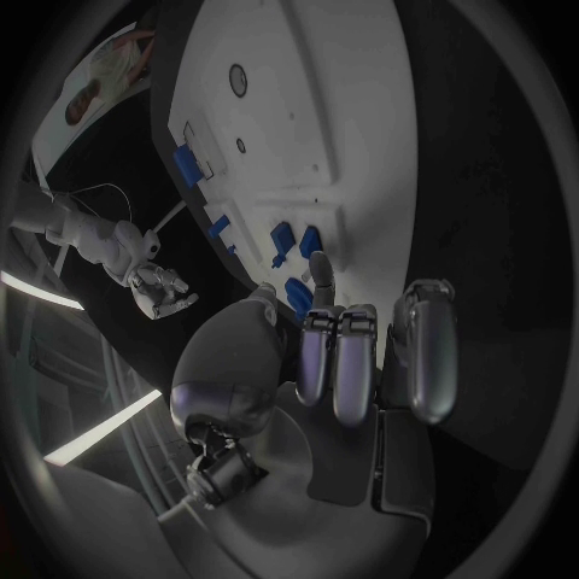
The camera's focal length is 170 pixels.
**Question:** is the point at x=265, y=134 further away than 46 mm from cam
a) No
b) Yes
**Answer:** b

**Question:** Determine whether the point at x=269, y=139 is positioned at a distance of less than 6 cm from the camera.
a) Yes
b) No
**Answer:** b

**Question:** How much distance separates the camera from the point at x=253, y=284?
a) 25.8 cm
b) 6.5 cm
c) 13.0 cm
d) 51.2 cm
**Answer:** d

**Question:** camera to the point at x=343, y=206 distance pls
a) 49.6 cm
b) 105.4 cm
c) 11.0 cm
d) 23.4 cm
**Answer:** c

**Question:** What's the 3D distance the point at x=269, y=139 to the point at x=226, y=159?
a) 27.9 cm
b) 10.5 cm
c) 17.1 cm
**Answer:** b

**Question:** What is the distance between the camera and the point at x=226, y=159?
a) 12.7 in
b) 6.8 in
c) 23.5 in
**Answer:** b

